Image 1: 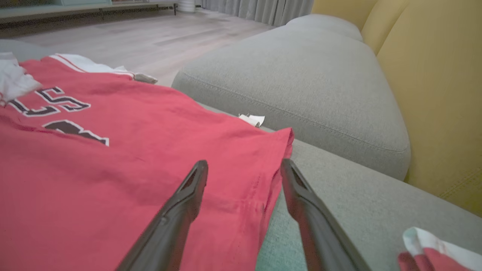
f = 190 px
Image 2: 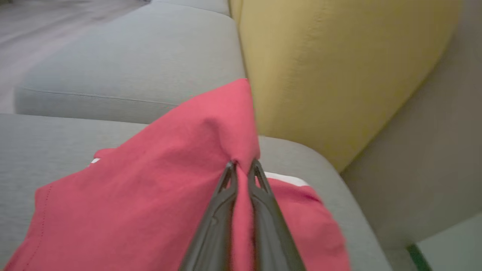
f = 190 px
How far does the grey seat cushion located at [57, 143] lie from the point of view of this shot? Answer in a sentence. Its depth is about 9.1 inches.
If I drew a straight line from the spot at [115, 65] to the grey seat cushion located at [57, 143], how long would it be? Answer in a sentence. That's roughly 11.2 inches.
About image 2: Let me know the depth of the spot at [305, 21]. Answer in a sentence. It's 12.5 inches away.
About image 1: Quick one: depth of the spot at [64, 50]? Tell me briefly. About 47.1 inches from the camera.
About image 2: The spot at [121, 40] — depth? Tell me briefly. Roughly 21.1 inches.
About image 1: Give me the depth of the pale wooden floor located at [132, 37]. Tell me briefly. Looks like 61.2 inches.
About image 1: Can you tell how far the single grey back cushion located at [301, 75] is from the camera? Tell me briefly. 16.9 inches, roughly.
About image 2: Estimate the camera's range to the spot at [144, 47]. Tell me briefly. Roughly 20.2 inches.
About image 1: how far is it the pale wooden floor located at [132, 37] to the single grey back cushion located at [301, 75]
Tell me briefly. Approximately 68.9 inches.
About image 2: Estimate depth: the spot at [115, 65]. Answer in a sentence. The depth is 17.0 inches.
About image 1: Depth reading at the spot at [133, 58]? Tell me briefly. About 49.3 inches from the camera.
